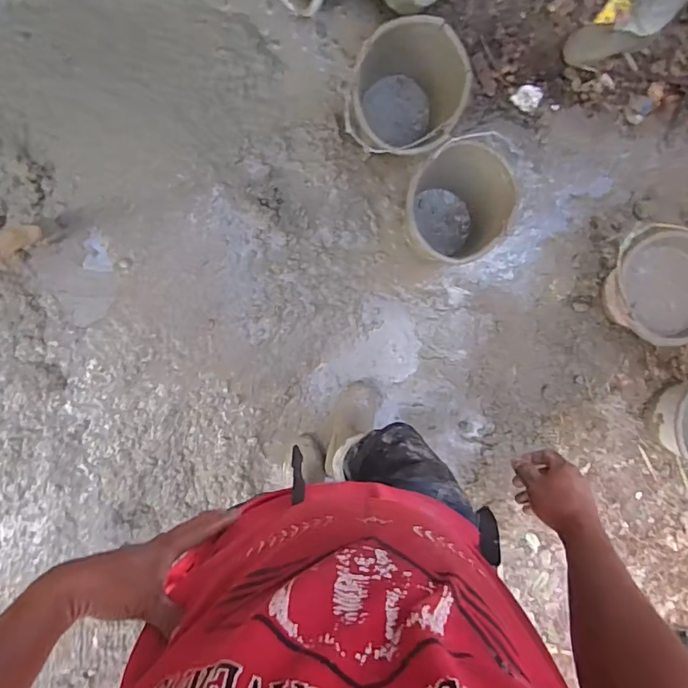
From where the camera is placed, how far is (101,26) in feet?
4.55

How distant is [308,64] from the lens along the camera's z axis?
4.914ft

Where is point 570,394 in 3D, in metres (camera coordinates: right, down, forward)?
(0.676, 0.161, 1.546)

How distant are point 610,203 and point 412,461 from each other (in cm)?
126.4

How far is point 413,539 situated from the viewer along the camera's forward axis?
1.296ft

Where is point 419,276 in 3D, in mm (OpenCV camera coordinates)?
(217, -188, 1536)

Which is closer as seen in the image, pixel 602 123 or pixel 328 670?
pixel 328 670

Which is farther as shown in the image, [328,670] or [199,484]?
[199,484]

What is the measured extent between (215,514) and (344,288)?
3.279 ft

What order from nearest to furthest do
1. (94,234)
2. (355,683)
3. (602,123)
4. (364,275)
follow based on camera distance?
(355,683)
(94,234)
(364,275)
(602,123)

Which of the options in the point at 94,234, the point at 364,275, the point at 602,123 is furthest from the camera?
the point at 602,123

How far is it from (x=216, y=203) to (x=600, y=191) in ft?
3.77

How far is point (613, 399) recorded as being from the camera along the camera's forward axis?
61.16 inches

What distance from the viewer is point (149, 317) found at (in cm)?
130.9

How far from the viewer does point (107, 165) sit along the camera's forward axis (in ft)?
4.29

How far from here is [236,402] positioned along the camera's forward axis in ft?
4.50

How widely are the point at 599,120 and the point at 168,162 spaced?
4.186ft

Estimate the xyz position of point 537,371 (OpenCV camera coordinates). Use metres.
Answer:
(0.579, 0.094, 1.554)

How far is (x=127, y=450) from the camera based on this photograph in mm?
1348

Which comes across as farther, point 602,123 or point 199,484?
point 602,123

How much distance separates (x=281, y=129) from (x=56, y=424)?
1.00 m

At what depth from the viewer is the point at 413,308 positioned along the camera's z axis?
4.975 ft

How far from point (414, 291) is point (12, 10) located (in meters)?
1.27
